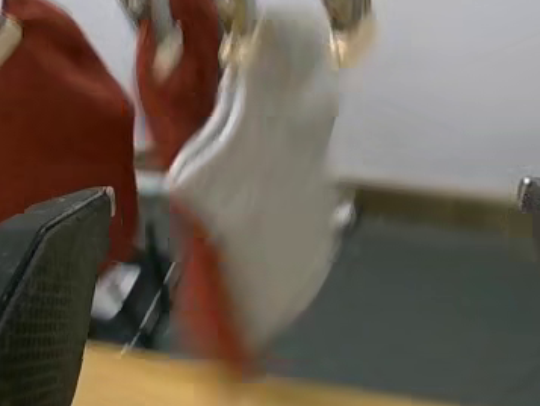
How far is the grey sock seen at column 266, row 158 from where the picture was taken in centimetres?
Seen from the camera, the grey sock seen at column 266, row 158 lies at a depth of 26.3 centimetres.

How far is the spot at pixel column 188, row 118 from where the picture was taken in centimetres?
Seen from the camera, the spot at pixel column 188, row 118 lies at a depth of 24.6 centimetres.

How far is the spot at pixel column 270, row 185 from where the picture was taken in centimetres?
Seen from the camera, the spot at pixel column 270, row 185 lies at a depth of 27.5 centimetres.

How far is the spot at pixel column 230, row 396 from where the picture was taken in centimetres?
Seen from the camera, the spot at pixel column 230, row 396 lies at a depth of 32.6 centimetres.

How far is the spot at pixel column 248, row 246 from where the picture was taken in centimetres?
Seen from the camera, the spot at pixel column 248, row 246 lies at a depth of 28.4 centimetres.

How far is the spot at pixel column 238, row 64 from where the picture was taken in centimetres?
Seen from the camera, the spot at pixel column 238, row 64 lies at a depth of 22.8 centimetres.

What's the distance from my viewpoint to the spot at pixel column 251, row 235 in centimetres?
From the viewpoint of this photo, the spot at pixel column 251, row 235 is 28.2 centimetres away.

